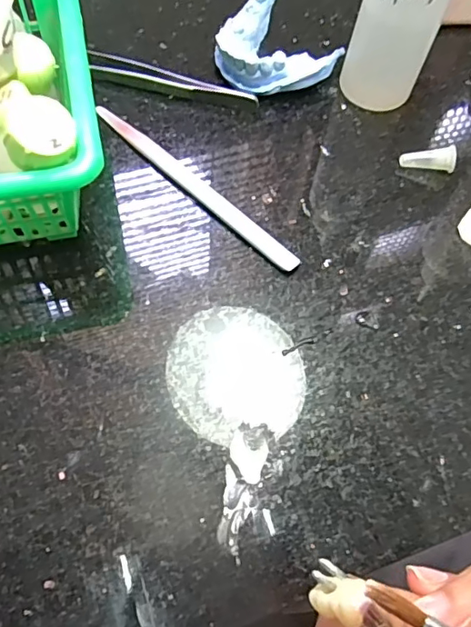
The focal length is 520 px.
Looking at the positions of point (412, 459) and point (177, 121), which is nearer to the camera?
point (412, 459)

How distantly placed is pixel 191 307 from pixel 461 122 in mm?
187

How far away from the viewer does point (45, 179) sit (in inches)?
7.48

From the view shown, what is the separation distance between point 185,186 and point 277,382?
0.107 metres

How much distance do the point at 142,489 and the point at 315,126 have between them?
8.04 inches

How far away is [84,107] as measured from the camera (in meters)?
0.202

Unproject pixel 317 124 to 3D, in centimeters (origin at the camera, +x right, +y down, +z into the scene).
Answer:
(4.4, -10.2, 28.3)

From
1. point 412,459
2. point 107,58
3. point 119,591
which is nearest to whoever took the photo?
point 119,591

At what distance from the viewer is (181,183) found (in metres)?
0.256

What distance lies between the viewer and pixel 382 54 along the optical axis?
26.7 centimetres

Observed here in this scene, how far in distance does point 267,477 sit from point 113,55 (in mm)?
244

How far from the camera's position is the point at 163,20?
31.6 centimetres

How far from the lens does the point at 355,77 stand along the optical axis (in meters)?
0.282

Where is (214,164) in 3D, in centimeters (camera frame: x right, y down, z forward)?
(-1.1, -7.6, 26.5)

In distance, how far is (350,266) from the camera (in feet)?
0.794

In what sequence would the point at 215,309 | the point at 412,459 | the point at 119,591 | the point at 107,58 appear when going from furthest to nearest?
the point at 107,58, the point at 215,309, the point at 412,459, the point at 119,591

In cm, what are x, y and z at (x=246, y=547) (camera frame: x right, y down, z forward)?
(0.4, 8.2, 18.5)

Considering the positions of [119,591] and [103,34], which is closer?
[119,591]

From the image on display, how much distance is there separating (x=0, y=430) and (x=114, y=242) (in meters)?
0.095

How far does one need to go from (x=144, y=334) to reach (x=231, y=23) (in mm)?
195

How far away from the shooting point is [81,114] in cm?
19.9

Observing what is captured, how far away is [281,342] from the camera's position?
0.222m
